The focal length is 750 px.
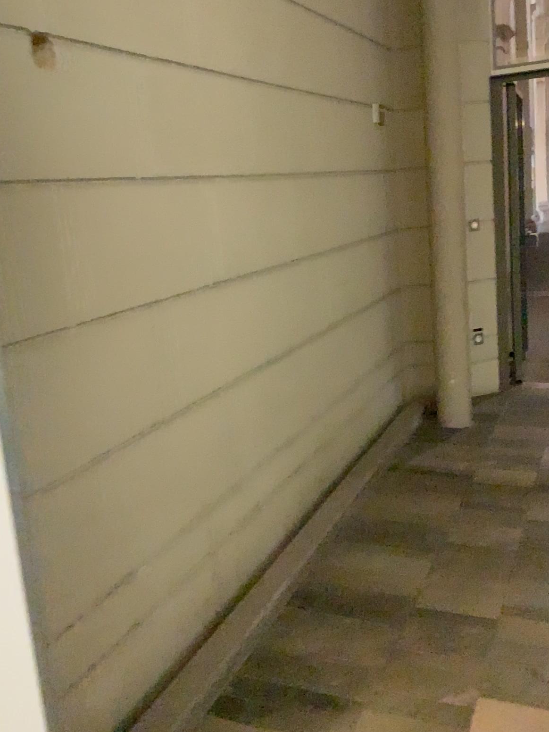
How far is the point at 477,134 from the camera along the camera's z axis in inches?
171

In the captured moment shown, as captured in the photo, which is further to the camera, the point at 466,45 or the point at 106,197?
the point at 466,45

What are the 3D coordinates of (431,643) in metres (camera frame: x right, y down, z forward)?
(0.53, 0.94, 2.59)

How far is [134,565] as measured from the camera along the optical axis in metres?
2.41

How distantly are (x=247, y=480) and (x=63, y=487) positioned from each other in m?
1.16

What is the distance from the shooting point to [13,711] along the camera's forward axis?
1.49 m

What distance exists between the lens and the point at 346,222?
4.15 metres

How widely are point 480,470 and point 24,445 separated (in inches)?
107

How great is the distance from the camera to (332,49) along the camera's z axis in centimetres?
392

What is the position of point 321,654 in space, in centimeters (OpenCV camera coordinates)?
(16, 97, 258)

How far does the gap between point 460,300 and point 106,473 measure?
115 inches

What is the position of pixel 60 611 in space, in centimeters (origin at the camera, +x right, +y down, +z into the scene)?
(-59, 68, 211)

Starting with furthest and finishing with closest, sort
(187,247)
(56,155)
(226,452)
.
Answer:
(226,452) → (187,247) → (56,155)

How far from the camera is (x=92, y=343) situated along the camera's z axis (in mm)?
2185

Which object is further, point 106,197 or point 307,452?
point 307,452

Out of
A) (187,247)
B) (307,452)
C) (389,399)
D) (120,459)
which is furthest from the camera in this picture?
(389,399)

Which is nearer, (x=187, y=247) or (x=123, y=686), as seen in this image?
(x=123, y=686)

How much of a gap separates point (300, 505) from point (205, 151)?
1764 mm

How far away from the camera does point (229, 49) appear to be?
289cm

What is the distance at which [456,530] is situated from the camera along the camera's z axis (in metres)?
3.37

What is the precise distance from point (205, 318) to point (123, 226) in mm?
585

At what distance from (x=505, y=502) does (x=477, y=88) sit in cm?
235

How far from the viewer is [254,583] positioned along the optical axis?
9.95ft
